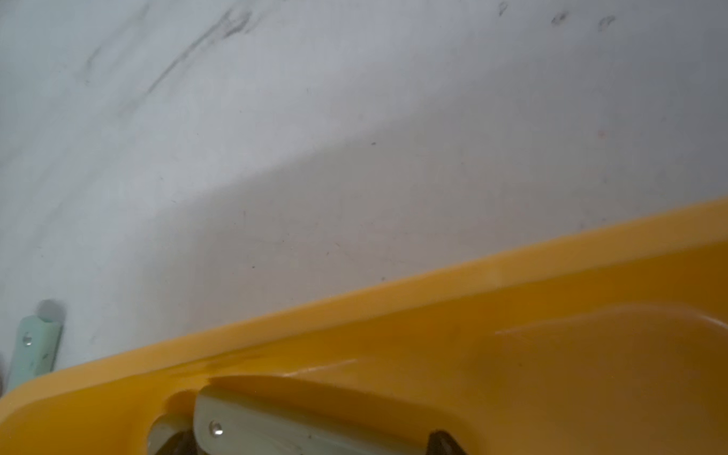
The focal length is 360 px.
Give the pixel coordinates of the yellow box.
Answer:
(366,308)

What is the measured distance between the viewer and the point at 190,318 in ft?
0.46

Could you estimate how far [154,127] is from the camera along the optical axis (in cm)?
16.1

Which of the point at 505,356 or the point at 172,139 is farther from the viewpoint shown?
the point at 172,139

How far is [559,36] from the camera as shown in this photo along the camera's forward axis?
0.13 metres

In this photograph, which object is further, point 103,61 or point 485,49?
point 103,61

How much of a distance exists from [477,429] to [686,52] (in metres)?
0.12

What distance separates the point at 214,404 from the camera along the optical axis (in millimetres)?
109

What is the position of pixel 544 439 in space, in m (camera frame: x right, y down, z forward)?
(0.049, 0.055, 0.106)

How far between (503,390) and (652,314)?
4.1 cm

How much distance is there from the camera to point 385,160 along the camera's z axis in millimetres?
134

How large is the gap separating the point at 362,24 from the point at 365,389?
0.414 feet

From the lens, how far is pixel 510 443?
0.11m

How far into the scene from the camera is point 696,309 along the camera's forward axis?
0.335 ft

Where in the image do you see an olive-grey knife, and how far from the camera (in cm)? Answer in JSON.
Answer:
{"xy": [300, 452], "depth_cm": 10.1}

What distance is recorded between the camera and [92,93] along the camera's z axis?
174 mm

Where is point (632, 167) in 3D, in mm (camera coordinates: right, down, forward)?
(76, -16, 117)

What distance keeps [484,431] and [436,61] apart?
0.374 ft

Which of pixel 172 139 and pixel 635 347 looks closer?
pixel 635 347
